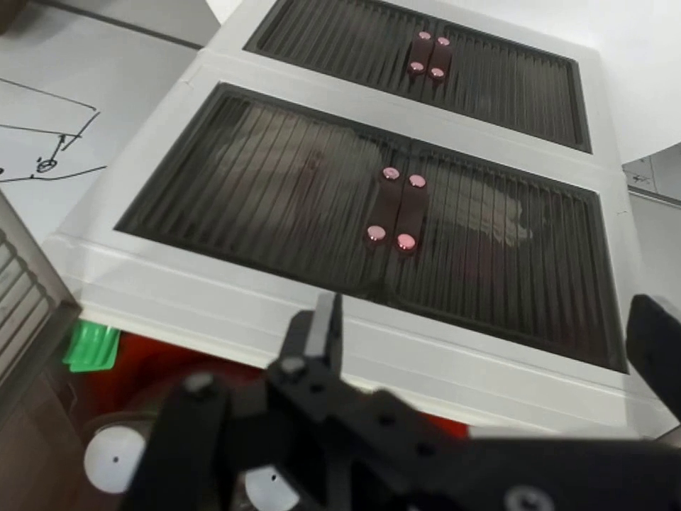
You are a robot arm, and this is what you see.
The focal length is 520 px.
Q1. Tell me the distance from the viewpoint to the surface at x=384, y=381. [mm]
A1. 337 millimeters.

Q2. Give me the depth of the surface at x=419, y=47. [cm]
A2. 61.2 centimeters.

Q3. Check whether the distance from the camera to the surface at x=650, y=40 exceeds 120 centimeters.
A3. Nope.

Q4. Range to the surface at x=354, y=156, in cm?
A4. 48.3 centimeters.

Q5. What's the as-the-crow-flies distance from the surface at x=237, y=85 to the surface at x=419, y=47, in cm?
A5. 22.8 centimeters.

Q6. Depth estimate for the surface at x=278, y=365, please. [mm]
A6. 116 millimeters.

